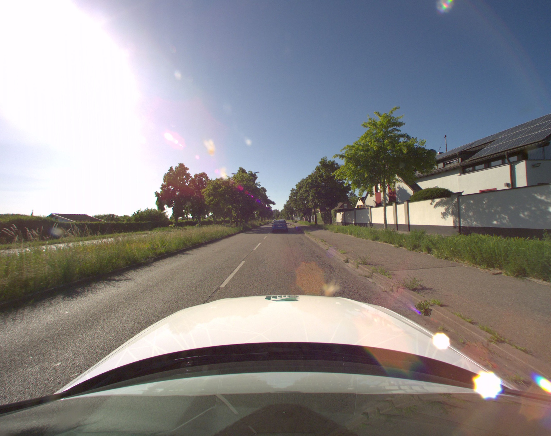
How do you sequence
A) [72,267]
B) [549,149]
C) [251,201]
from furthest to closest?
[251,201]
[549,149]
[72,267]

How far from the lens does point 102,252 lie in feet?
24.8

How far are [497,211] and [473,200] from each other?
115cm

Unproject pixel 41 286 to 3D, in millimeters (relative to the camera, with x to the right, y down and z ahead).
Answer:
(-5398, 1559, 4678)

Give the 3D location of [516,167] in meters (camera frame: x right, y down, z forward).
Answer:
(14.69, -3.00, 12.79)

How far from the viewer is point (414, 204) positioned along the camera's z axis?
13643mm

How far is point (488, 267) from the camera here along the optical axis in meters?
4.90

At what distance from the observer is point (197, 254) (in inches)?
384

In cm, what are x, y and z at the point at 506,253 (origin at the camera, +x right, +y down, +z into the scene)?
(493, 78, 447)

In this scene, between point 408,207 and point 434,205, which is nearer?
point 434,205

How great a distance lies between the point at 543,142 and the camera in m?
11.3

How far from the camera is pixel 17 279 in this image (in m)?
4.45

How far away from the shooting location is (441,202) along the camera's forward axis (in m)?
11.3

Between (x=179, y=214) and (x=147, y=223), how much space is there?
6.64 m

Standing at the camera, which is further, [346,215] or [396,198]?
[346,215]

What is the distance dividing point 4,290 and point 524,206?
1496cm

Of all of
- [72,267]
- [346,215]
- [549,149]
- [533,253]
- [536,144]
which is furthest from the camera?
[346,215]

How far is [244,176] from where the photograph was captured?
111 feet

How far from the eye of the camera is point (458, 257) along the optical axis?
5.54 metres

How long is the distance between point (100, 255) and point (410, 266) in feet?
30.6

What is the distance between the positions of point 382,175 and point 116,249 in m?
11.8

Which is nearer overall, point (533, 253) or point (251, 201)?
point (533, 253)

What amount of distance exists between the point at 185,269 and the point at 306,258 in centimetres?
444
